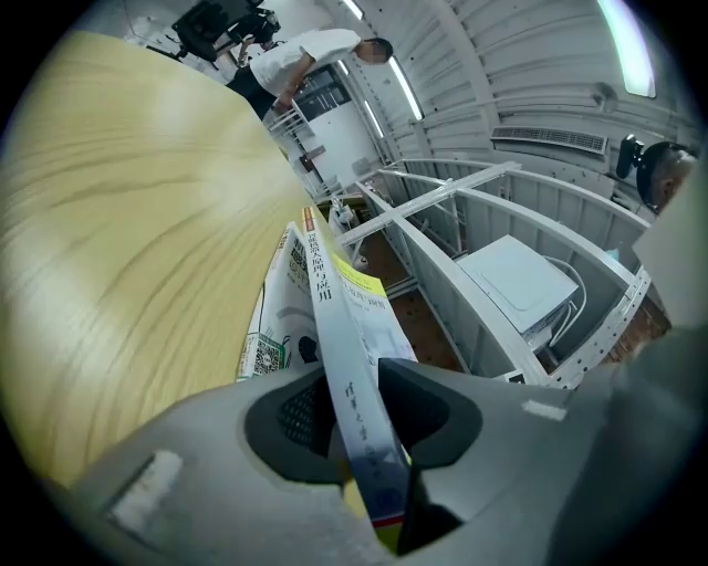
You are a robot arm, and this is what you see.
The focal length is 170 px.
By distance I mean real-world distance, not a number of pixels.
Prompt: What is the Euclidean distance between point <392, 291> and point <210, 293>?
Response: 127 centimetres.

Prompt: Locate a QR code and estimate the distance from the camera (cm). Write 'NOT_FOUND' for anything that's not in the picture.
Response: <266, 353>, 11 centimetres

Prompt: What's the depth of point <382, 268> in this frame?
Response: 166 centimetres.

